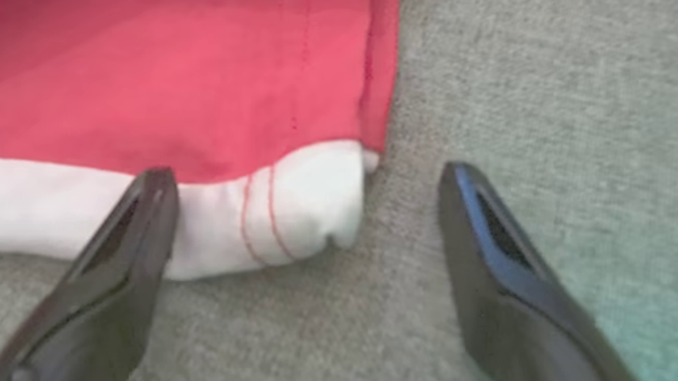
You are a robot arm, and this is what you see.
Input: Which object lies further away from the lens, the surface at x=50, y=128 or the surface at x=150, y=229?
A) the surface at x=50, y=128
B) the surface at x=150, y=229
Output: A
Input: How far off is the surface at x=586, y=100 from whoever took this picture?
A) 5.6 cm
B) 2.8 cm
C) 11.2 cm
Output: C
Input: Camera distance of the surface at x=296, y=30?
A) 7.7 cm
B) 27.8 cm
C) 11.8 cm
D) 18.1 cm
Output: C
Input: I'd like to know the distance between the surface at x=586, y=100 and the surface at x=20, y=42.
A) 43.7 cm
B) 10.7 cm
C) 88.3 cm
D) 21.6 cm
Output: B
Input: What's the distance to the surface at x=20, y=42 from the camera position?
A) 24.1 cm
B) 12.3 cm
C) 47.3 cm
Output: B
